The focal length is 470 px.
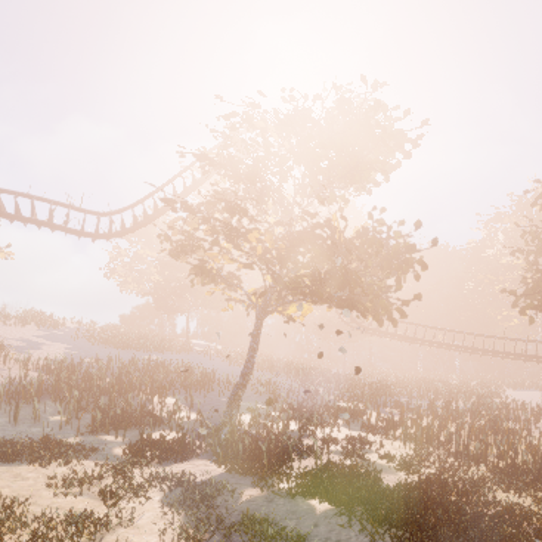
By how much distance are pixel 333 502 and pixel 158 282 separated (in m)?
43.2

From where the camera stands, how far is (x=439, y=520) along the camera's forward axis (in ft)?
35.8

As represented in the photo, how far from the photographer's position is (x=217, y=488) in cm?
1356

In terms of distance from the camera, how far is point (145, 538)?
32.1ft

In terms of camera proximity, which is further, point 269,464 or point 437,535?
point 269,464

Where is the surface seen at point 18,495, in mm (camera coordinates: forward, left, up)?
(12191, 6387, -5784)

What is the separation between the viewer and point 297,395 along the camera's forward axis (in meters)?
29.8

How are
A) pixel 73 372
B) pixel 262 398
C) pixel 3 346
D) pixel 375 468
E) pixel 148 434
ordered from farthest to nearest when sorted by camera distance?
pixel 3 346, pixel 262 398, pixel 73 372, pixel 148 434, pixel 375 468

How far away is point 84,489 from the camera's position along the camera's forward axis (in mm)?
12866

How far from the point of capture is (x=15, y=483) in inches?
512

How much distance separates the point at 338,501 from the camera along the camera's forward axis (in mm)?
12558

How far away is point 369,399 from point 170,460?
1780 cm

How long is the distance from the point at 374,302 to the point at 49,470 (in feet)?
42.7

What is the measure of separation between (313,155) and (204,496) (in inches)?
518

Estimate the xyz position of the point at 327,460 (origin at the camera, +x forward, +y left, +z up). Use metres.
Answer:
(16.47, -2.07, -6.90)

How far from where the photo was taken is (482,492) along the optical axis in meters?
14.7

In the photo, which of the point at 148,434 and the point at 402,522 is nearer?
the point at 402,522

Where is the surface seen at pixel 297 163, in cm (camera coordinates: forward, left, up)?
(1972, -118, 429)

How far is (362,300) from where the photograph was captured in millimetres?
20412

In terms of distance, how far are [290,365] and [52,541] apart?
109 feet

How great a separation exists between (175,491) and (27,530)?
155 inches

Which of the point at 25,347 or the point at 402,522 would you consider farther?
the point at 25,347

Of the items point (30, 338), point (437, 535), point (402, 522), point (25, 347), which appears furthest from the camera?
point (30, 338)
